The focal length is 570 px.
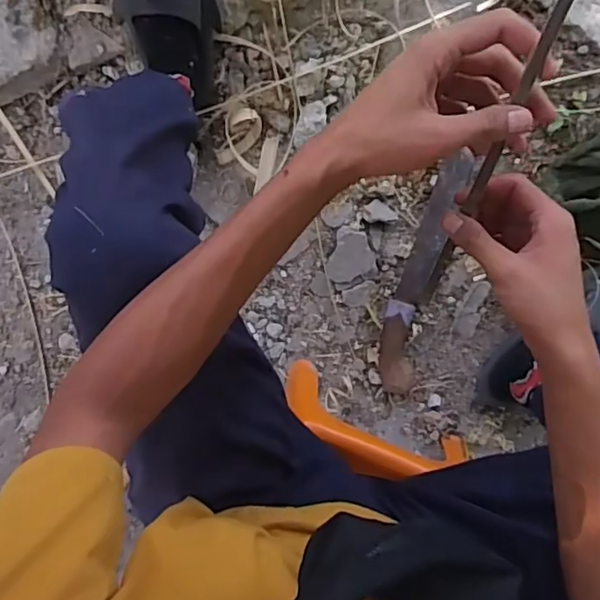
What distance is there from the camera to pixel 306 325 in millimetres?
970

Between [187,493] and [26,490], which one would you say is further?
[187,493]

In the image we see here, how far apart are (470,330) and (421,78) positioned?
649 mm

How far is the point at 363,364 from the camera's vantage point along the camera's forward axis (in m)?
0.970

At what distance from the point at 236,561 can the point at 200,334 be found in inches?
8.30

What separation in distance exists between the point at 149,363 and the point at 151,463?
18.9 cm

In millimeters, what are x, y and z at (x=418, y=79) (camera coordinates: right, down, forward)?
(76, -141, 366)

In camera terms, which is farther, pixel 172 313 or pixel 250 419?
pixel 250 419

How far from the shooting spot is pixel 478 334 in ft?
3.101

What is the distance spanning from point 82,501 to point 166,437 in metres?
0.165

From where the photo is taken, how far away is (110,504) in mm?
374

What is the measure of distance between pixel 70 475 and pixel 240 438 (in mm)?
234

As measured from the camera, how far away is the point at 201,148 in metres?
0.950

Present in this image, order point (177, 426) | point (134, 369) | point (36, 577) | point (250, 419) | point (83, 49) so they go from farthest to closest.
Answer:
point (83, 49), point (250, 419), point (177, 426), point (134, 369), point (36, 577)

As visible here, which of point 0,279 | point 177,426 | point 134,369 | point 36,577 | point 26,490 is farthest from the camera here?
point 0,279

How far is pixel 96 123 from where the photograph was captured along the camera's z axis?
55.2 centimetres

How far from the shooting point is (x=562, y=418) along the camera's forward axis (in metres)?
0.439

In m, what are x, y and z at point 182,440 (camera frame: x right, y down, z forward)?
(-0.109, 0.131, 0.525)

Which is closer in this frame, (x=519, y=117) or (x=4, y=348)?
(x=519, y=117)

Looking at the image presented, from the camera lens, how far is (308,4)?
2.837 ft

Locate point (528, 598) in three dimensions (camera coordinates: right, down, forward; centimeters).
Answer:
(21.2, 27.7, 51.5)

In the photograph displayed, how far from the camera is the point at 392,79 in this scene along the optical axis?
374 millimetres

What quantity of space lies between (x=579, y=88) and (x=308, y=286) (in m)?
0.511
